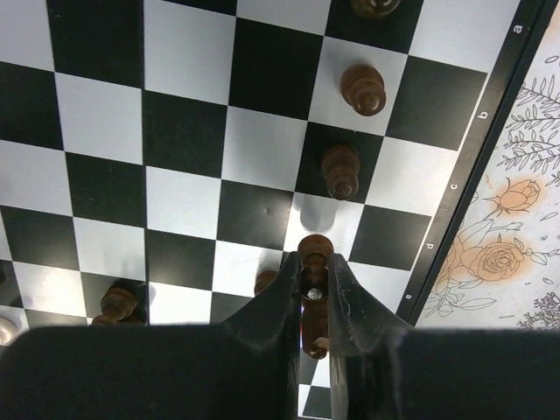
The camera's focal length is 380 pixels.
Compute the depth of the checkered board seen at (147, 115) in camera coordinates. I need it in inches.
5.8 in
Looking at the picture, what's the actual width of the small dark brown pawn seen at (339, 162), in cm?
1.4 cm
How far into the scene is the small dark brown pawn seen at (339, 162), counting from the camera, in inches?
5.8 in
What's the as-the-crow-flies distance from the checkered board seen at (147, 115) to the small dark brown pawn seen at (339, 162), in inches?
3.1 in
